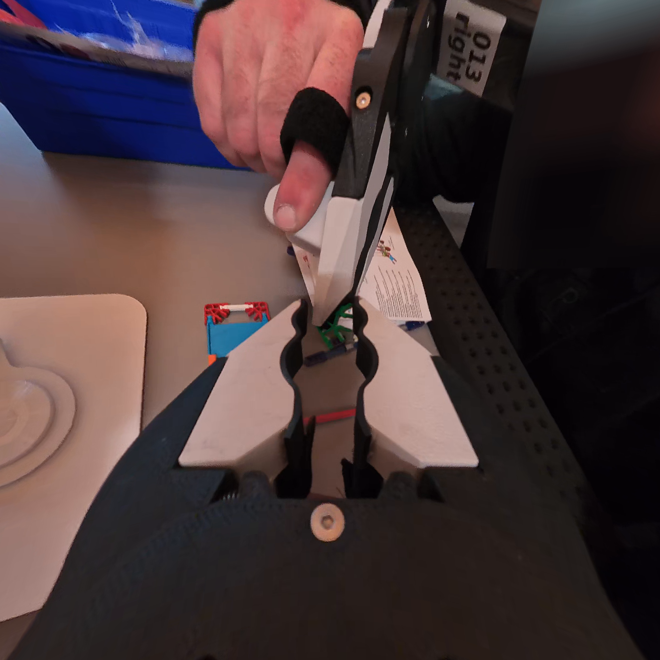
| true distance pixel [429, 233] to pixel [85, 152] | 18.2 inches |
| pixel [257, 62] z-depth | 5.2 inches |
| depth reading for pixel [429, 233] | 16.3 inches |
